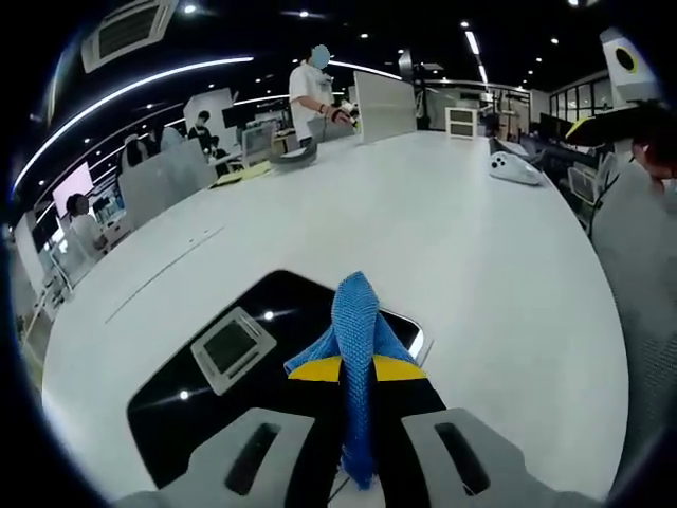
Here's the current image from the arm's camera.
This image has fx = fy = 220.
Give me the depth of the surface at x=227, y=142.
Around 412.7 centimetres.
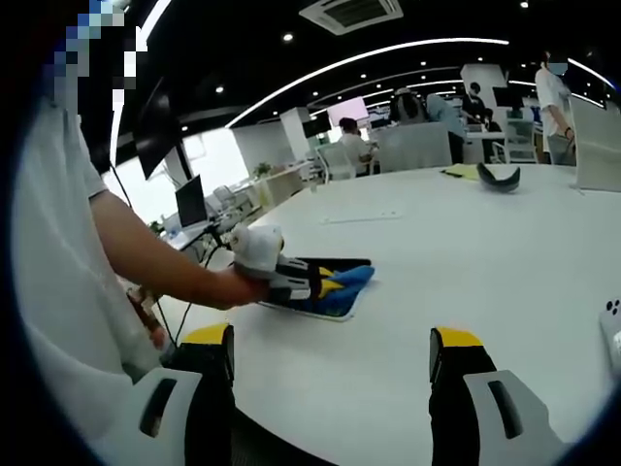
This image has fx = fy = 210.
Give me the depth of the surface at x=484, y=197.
Around 49.4 centimetres.
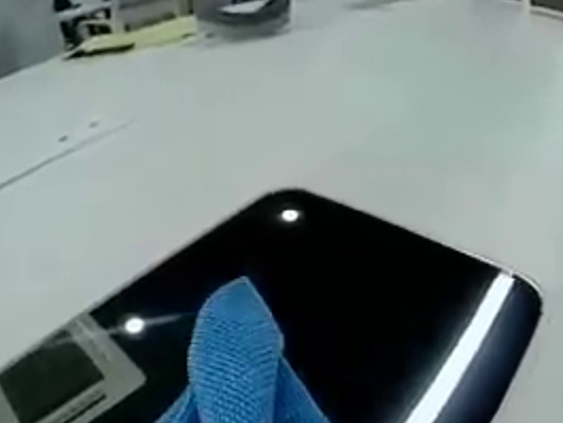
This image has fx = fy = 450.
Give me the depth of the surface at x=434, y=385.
Around 14.2 centimetres.
